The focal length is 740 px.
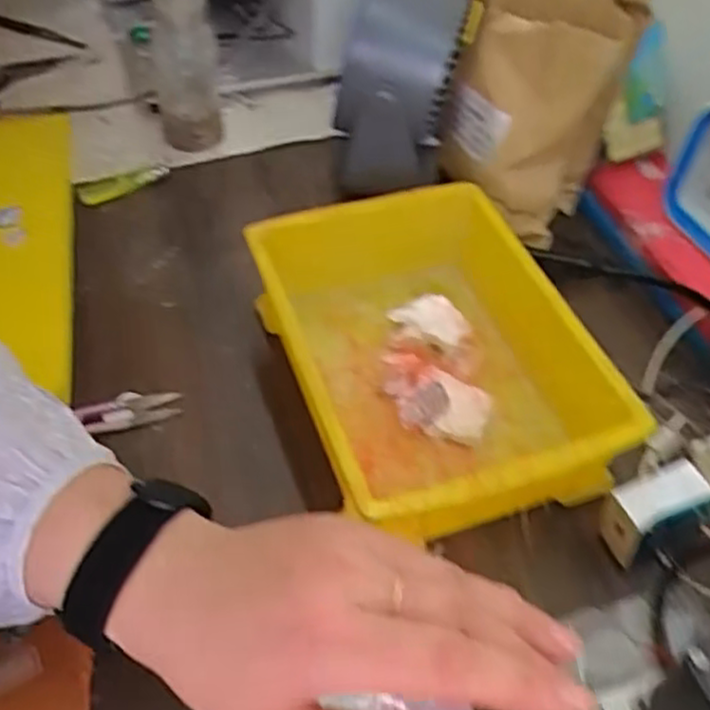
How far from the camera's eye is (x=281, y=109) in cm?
72.9

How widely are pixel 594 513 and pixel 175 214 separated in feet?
1.368

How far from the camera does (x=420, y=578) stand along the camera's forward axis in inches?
10.22

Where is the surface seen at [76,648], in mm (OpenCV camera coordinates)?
(-143, 151, 379)

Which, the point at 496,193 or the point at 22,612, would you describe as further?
the point at 496,193

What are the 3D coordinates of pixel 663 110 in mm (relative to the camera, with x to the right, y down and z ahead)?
(272, -216, 652)

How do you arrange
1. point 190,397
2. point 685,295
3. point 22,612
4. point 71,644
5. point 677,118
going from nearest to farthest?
point 22,612 < point 71,644 < point 190,397 < point 685,295 < point 677,118

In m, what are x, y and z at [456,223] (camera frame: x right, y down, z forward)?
(0.079, -0.102, 0.573)

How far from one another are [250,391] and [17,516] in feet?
0.813

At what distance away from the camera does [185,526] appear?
300mm

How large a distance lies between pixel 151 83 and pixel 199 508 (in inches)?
20.31

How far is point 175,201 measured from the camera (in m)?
0.650

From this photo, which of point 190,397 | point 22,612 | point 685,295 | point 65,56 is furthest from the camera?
point 65,56

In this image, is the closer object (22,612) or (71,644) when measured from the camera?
(22,612)

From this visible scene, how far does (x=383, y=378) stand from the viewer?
1.666ft

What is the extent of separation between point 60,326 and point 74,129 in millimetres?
215

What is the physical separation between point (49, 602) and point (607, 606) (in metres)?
0.300

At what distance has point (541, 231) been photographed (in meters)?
0.613

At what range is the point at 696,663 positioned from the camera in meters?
0.294

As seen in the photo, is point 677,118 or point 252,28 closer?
point 677,118

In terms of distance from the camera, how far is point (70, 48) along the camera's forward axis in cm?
76.9

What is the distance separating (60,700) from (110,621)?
4.80 inches

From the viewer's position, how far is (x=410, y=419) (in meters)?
0.488
